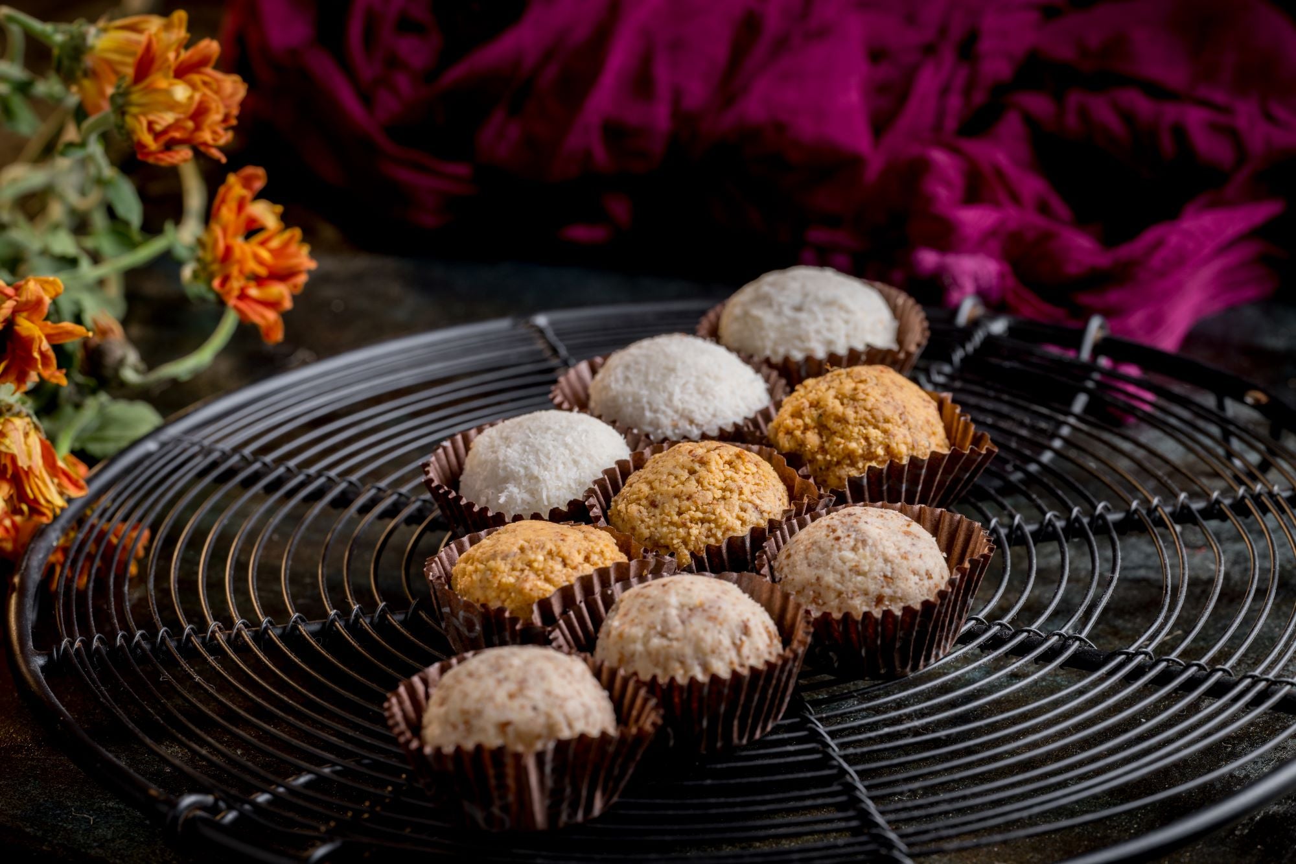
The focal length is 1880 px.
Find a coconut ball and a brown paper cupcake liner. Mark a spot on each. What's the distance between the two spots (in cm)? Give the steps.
Coconut ball: pixel (516, 702), depth: about 30.2 cm
Brown paper cupcake liner: pixel (529, 773), depth: about 29.9 cm
Difference in the image plane: about 1.1 cm
Depth difference = 30.2 - 29.9 = 0.3 cm
Straight-line distance = sqrt(difference in the image plane^2 + depth difference^2) = sqrt(1.1^2 + 0.3^2) = 1.1 cm
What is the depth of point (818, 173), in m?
0.532
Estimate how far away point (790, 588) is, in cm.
33.8
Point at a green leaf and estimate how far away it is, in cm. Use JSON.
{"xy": [114, 427], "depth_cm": 43.6}
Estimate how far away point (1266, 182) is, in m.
0.518
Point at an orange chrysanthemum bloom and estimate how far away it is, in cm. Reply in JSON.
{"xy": [253, 255], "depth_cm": 41.2}
